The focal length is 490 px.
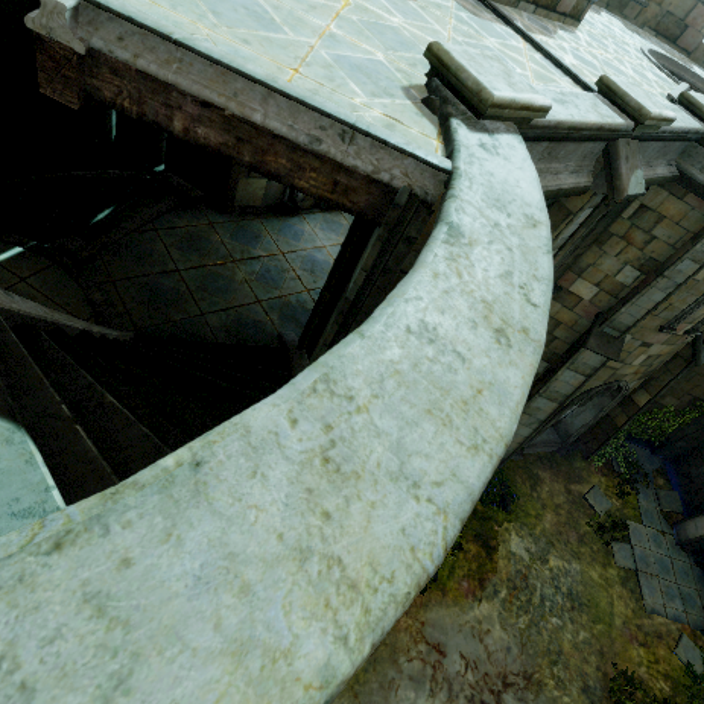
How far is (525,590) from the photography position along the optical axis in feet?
43.0

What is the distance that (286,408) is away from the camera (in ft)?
5.90

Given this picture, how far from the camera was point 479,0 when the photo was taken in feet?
24.8

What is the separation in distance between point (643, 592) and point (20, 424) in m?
16.9

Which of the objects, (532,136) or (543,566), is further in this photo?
(543,566)

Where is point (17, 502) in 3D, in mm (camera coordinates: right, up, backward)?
(-1796, -802, -2884)

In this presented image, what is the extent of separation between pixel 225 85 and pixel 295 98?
1.56ft

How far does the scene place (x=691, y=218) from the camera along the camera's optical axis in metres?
9.27

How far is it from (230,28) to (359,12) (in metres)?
2.02

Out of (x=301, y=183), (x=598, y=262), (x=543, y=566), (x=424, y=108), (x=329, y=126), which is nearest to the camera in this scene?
(x=329, y=126)

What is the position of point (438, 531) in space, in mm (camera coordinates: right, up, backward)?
(310, -619, -1717)

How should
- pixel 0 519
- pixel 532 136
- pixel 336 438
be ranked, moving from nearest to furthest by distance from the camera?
pixel 336 438 < pixel 0 519 < pixel 532 136

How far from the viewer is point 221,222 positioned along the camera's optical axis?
8897mm

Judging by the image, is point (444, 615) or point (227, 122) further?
point (444, 615)

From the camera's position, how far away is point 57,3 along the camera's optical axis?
2.97 meters

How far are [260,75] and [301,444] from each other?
8.85 feet

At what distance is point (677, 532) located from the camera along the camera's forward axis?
15894 millimetres

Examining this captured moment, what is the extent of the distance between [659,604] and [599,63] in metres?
14.9

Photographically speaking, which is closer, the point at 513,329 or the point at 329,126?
the point at 513,329

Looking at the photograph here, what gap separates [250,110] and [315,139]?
0.47 m

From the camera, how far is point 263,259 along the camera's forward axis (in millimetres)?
8728

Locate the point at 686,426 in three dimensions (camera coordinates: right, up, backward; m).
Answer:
(12.29, -2.70, -16.98)

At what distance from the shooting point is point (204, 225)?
28.6ft
